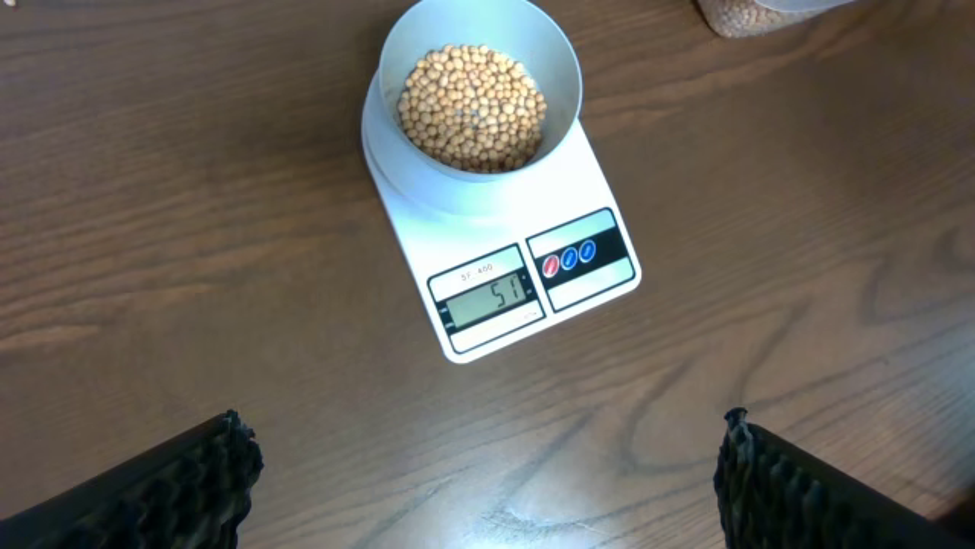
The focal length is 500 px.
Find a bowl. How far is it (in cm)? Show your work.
Pixel: (506, 25)
Edge pixels: (380, 90), (581, 90)
Span in pixels = 581 - 380 = 201 px
Real span ~ 11.9 cm
Distance = focal length * real span / span in pixels = 500 * 11.9 / 201 = 29.6 cm
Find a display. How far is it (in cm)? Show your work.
Pixel: (492, 298)
Edge pixels: (452, 314), (521, 286)
Span in pixels = sqrt((521 - 452)**2 + (314 - 286)**2) = 74 px
Real span ~ 5.1 cm
Distance = focal length * real span / span in pixels = 500 * 5.1 / 74 = 34.5 cm
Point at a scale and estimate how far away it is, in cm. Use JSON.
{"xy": [515, 244], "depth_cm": 34.0}
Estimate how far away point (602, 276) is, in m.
0.351
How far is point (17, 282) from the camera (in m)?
0.309
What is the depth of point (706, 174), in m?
0.395
